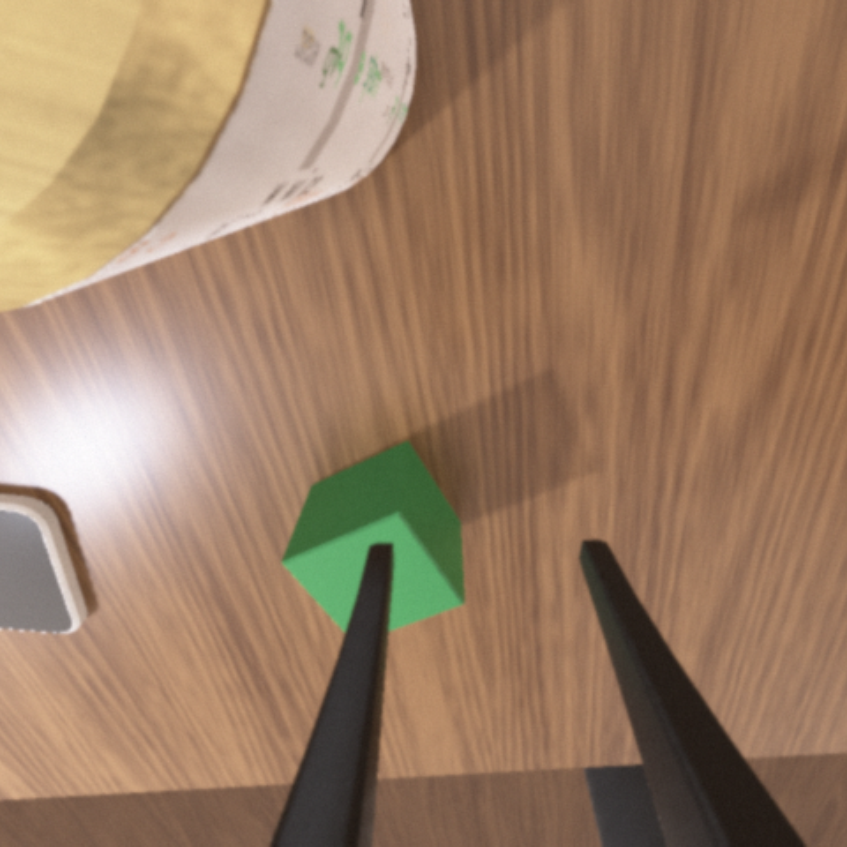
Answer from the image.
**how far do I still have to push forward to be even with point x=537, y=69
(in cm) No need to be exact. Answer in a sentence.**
The remaining forward travel before the fingers are even with point x=537, y=69 is 8 cm.

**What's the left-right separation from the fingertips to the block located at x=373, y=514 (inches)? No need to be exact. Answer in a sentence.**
The sideways correction needed to align the end effector with the block located at x=373, y=514 is 1 in to the left.

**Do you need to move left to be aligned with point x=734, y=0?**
nope

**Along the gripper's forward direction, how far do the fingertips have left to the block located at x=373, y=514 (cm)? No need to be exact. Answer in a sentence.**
The forward distance from the fingertips along the gripper's pointing direction to the block located at x=373, y=514 is 4 cm.

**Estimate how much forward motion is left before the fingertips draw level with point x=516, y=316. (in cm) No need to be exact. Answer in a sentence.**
In the gripper's forward direction, the gap from the tips to point x=516, y=316 measures 8 cm.

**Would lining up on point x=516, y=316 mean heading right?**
yep

